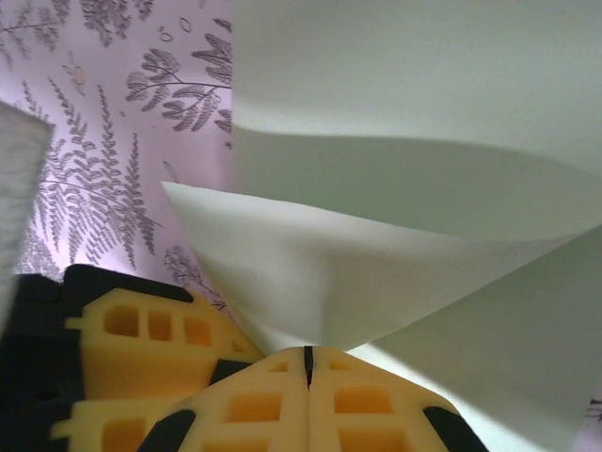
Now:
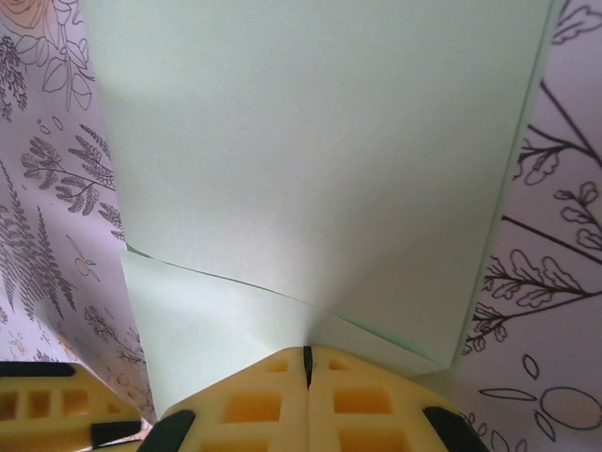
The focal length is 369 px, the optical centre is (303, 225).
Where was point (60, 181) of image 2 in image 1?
[172, 95]
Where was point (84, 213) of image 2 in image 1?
[194, 128]
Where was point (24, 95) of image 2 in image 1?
[150, 2]
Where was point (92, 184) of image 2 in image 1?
[214, 89]
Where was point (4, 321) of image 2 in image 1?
hidden
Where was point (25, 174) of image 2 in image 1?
[128, 98]
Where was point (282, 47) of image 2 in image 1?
out of view
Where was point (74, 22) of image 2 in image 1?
out of view
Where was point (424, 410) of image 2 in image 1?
on the gripper
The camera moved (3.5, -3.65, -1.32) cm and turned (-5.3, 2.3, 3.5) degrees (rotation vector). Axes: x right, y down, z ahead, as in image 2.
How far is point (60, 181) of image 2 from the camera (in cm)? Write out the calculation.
In image 1: (172, 95)
Lens distortion: small
Without the rotation = (172, 95) rotated by (5.3, -2.3, -3.5) degrees = (141, 62)
Shift in y = 62 − 181 = -119 px
Pixels from centre = 62 − 225 = -163 px
Depth = (focal length × move down − pixels from centre × move ahead) ÷ shift = (369 × (-3.65) − (-163) × (-1.32)) ÷ (-119) = (-1346.85 − 215.16) ÷ (-119) = -1562.01 ÷ (-119) = 13.1 cm
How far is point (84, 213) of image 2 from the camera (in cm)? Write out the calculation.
In image 1: (194, 128)
Lens distortion: small
Without the rotation = (194, 128) rotated by (5.3, -2.3, -3.5) degrees = (167, 97)
Shift in y = 97 − 213 = -116 px
Pixels from centre = 97 − 225 = -128 px
Depth = (focal length × move down − pixels from centre × move ahead) ÷ shift = (369 × (-3.65) − (-128) × (-1.32)) ÷ (-116) = (-1346.85 − 168.96) ÷ (-116) = -1515.81 ÷ (-116) = 13.1 cm
